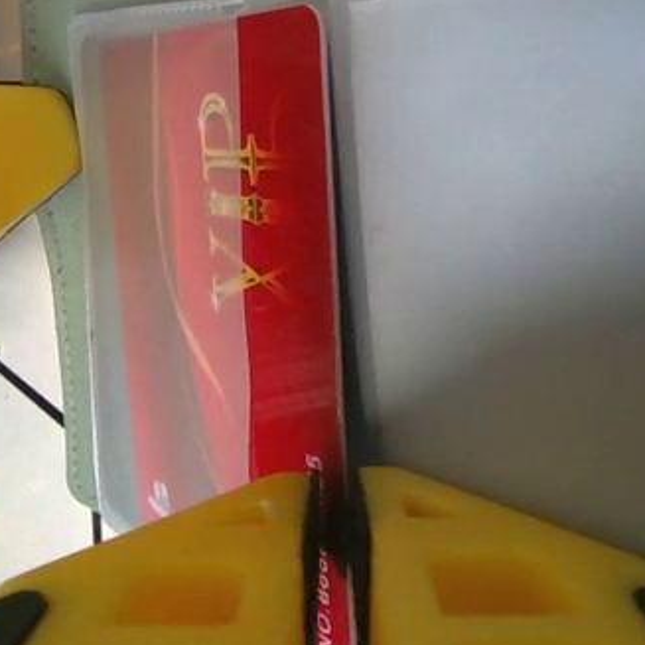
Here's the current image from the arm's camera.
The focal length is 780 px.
1. If the credit card at column 212, row 255 slid sideways at a constant speed, which way, right or left, would get it out of the photo later?
[a] left
[b] right
[b] right
2. If the credit card at column 212, row 255 must leave the photo by the nearest side, which way does it travel, left or right?
[a] left
[b] right
[a] left
